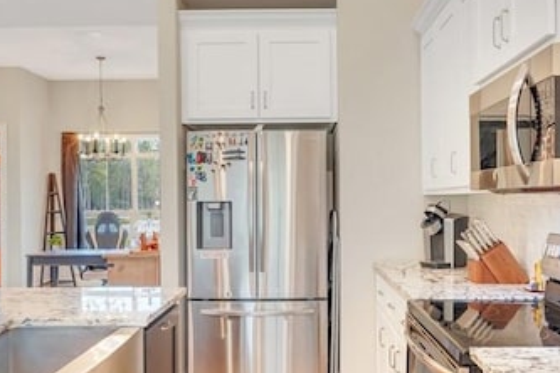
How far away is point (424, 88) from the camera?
130 inches

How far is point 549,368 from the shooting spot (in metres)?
1.23

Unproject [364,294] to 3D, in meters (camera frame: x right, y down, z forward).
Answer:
(0.54, 0.69, 3.41)

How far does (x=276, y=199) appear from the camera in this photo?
3.40 meters

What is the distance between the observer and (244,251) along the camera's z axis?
340 cm

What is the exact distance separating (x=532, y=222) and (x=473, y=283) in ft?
1.26

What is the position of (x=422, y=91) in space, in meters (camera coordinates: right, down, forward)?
(0.89, -0.59, 3.35)

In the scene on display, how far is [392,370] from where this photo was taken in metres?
2.73

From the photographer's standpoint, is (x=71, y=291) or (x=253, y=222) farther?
(x=253, y=222)

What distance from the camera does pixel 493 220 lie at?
2.91 metres

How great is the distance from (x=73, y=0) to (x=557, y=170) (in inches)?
197

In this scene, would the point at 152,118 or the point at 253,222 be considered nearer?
the point at 253,222

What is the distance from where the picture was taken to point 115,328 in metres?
1.87

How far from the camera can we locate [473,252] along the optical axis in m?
2.53

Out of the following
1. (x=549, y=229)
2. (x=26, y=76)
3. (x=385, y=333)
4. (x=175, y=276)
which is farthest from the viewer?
(x=26, y=76)

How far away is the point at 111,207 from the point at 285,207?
5.37 meters

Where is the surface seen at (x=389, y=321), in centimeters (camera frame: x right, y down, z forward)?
(58, 72, 282)

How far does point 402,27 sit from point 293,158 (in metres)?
1.10

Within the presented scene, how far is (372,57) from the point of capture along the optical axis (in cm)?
346

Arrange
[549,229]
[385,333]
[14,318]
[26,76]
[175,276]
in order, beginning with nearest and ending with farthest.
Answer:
1. [14,318]
2. [549,229]
3. [385,333]
4. [175,276]
5. [26,76]

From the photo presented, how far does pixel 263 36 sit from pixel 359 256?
1.55 m

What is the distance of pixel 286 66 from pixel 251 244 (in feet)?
3.85

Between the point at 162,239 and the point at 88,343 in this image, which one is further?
the point at 162,239
